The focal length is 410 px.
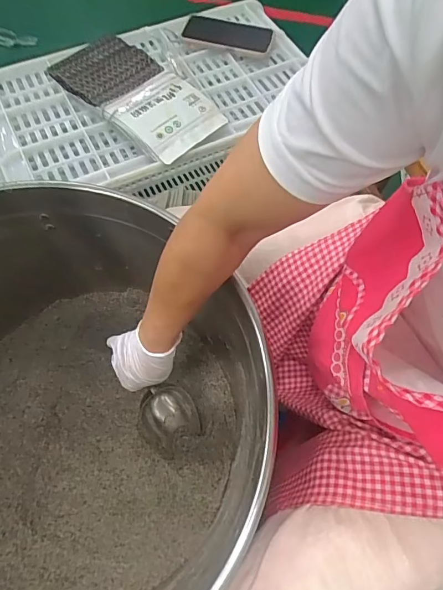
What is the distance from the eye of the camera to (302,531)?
0.397 meters

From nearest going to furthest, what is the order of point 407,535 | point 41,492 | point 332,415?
point 407,535 → point 332,415 → point 41,492

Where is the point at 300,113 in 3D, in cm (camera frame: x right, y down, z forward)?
(4.7, -10.8, 24.4)

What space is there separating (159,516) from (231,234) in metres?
0.510

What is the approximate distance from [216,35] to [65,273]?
1.658 ft

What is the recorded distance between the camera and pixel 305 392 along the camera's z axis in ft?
1.933

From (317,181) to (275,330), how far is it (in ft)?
1.059

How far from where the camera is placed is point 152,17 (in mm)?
1712

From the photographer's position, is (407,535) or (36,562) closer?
(407,535)

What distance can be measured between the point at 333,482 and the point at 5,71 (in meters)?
0.836

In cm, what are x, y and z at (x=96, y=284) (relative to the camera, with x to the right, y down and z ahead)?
(-22.0, -1.8, 72.0)

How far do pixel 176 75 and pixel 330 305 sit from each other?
0.476 meters

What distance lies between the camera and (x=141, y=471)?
0.677m

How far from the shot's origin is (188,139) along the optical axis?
0.637 meters

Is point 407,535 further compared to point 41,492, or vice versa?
point 41,492

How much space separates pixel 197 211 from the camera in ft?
1.163

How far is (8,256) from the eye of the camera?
0.614m

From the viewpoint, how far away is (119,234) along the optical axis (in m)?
0.570

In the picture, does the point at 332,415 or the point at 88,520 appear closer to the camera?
the point at 332,415

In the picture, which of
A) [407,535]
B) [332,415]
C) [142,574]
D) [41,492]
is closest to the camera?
[407,535]

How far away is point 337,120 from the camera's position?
0.227 metres

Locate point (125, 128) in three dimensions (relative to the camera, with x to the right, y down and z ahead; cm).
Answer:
(-14.8, -25.6, 63.3)

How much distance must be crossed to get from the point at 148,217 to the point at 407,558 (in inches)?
17.47
